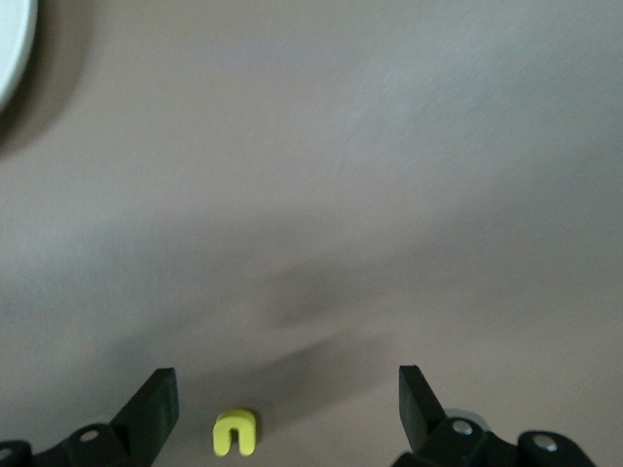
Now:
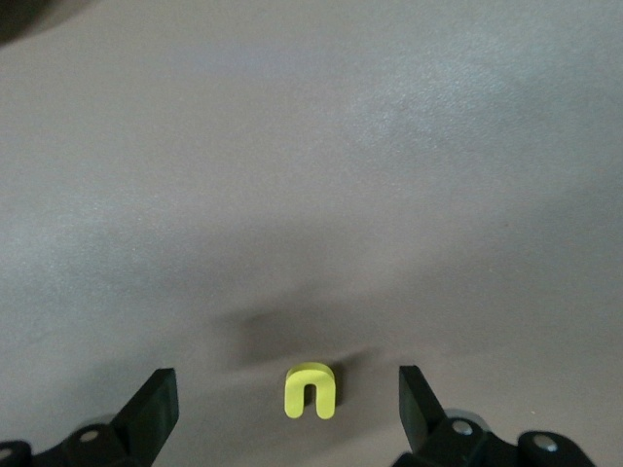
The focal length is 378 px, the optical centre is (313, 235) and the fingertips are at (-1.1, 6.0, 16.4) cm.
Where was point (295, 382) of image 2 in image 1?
[221, 427]
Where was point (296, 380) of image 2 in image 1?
[222, 425]
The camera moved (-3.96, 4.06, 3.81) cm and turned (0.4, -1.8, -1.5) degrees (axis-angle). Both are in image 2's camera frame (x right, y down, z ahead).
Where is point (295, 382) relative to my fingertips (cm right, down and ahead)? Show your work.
Match in image 1: (221, 427)
Lens distortion: small
Corrected for the turn = (221, 427) rotated by (-0.4, 1.8, 1.5) degrees = (228, 427)
Parallax in x = 228 − 295 = -67 px
Pixels from centre = 228 − 313 = -85 px
Depth = (focal length × move right − pixels from centre × move ahead) / parallax = (378 × (-3.96) − (-85) × 3.81) / (-67) = (-1496.88 − (-323.85)) / (-67) = -1173.03 / (-67) = 17.5 cm
Right of the camera = (x − centre x) × depth / focal length = (295 − 313) × 17.5 / 378 = -0.8 cm
Down from the camera = (y − centre y) × depth / focal length = (382 − 235) × 17.5 / 378 = 6.8 cm
Offset = (right, down, depth) − fingertips = (-0.8, 6.8, 17.5) − (-1.1, 6.0, 16.4) = (0.3, 0.8, 1.1) cm
Between the fingers? maybe
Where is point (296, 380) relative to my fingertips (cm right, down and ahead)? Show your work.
Match in image 1: (222, 425)
Lens distortion: small
Corrected for the turn = (222, 425) rotated by (-0.4, 1.8, 1.5) degrees = (229, 425)
Parallax in x = 229 − 296 = -67 px
Pixels from centre = 229 − 313 = -84 px
Depth = (focal length × move right − pixels from centre × move ahead) / parallax = (378 × (-3.96) − (-84) × 3.81) / (-67) = (-1496.88 − (-320.04)) / (-67) = -1176.84 / (-67) = 17.6 cm
Right of the camera = (x − centre x) × depth / focal length = (296 − 313) × 17.6 / 378 = -0.8 cm
Down from the camera = (y − centre y) × depth / focal length = (380 − 235) × 17.6 / 378 = 6.8 cm
Offset = (right, down, depth) − fingertips = (-0.8, 6.8, 17.6) − (-1.1, 6.0, 16.4) = (0.3, 0.8, 1.2) cm
Between the fingers? maybe
